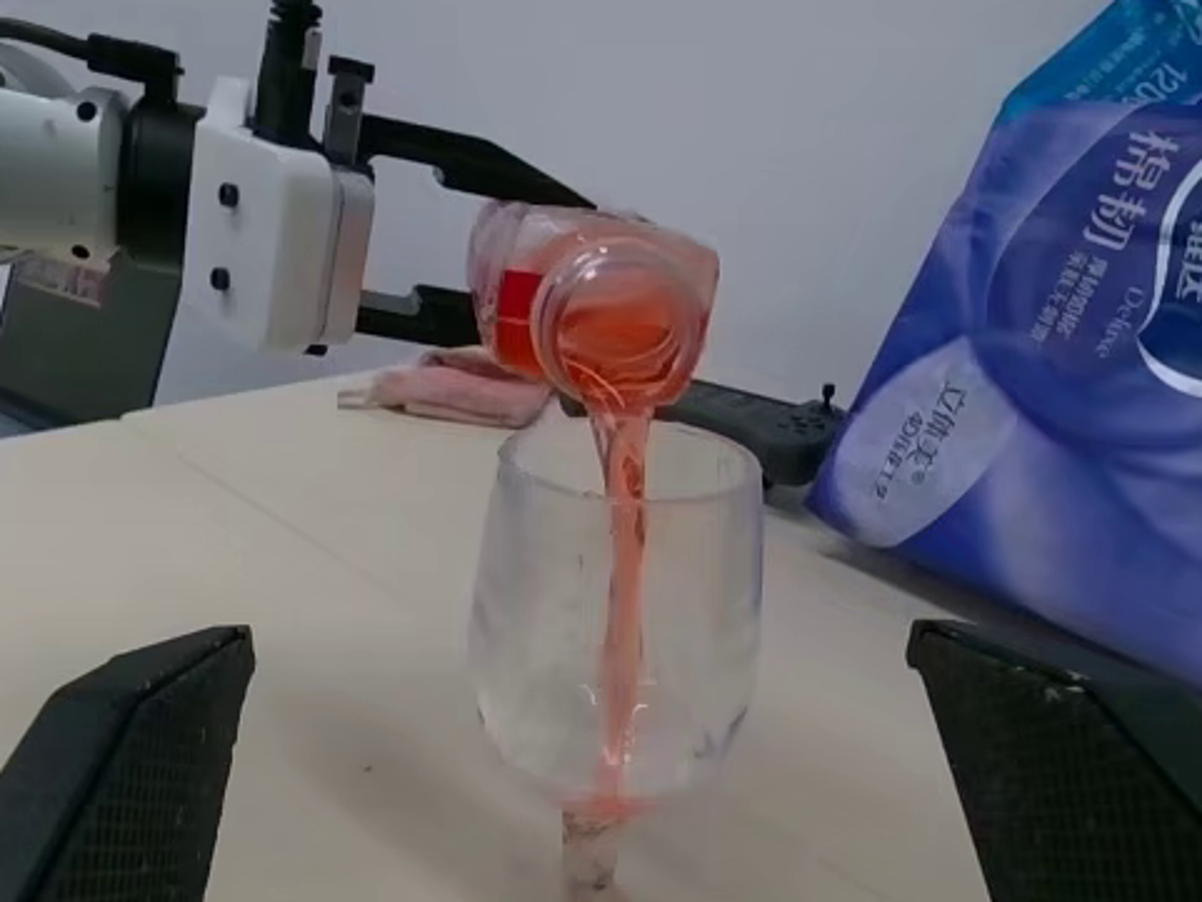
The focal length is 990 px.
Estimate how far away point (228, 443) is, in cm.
74.2
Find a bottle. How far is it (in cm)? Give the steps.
Position in the image: (593, 303)
Edge pixels: (473, 294), (706, 323)
Span in the image = √((706 − 473)² + (323 − 294)²) = 235 px
Physical span ≈ 6.0 cm
Depth = focal length × physical span / span in the image = 990 × 6.0 / 235 = 25.3 cm
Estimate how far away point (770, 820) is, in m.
0.375
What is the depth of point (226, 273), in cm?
26.1
